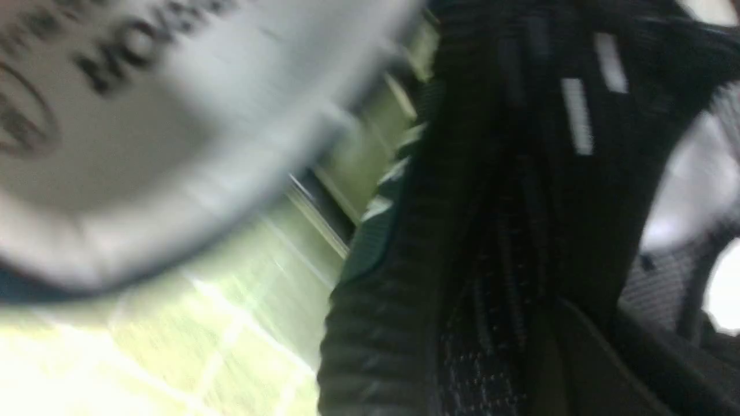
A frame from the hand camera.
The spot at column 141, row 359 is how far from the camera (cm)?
approximately 20.5 cm
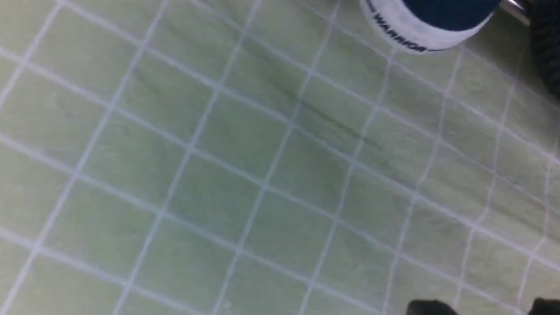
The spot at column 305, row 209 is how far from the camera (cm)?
approximately 37.2 cm
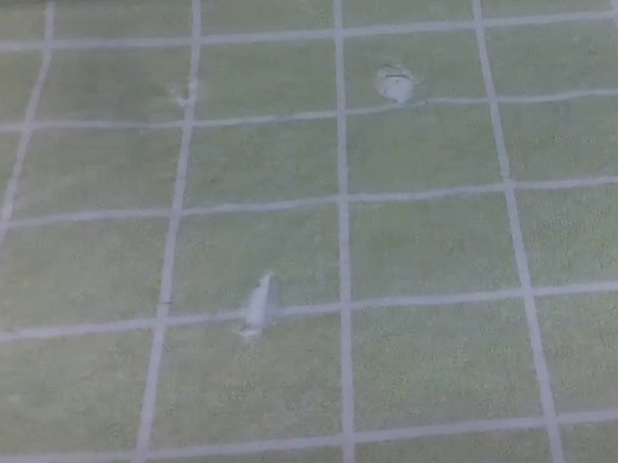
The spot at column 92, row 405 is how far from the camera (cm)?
approximately 26.8 cm
